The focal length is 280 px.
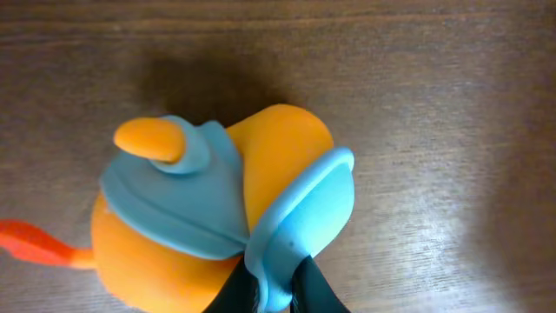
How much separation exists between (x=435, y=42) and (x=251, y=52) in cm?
7.3

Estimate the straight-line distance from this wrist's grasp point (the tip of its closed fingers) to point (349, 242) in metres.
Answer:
0.06

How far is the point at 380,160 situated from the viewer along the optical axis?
12.6cm

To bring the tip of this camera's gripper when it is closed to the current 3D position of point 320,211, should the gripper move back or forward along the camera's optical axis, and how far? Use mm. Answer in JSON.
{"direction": "back", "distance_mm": 18}

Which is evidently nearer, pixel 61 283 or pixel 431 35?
pixel 431 35

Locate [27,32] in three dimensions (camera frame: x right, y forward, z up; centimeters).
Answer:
(-9.3, 10.4, 4.6)

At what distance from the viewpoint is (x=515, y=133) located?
0.12 m

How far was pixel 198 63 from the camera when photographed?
0.11 metres

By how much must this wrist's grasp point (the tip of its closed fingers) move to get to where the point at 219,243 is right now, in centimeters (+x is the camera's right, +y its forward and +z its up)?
(-1.5, -2.0, 1.1)

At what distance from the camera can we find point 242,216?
7.8 cm

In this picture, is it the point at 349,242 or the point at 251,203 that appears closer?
the point at 251,203

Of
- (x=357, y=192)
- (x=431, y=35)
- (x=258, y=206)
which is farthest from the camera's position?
(x=357, y=192)

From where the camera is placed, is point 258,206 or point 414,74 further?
point 414,74

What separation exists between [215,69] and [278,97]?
2.7 centimetres

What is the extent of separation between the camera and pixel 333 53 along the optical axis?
11.0 cm

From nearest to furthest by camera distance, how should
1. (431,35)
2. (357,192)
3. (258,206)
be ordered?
(258,206) → (431,35) → (357,192)

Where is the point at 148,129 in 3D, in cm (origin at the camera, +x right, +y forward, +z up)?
(-3.5, 7.6, 0.8)

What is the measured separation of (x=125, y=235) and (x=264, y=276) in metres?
0.04

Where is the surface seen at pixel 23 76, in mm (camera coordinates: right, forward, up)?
(-99, 109, 32)

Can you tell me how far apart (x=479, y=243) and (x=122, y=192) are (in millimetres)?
165

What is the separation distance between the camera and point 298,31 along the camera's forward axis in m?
0.11

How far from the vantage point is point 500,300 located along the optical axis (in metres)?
0.16

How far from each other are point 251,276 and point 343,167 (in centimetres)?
3.8

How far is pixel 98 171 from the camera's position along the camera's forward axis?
0.12 meters

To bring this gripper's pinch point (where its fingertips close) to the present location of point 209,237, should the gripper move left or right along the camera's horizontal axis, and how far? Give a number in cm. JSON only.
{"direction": "left", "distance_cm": 1.7}

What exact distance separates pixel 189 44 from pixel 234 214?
0.226ft

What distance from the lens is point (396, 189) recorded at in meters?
0.13
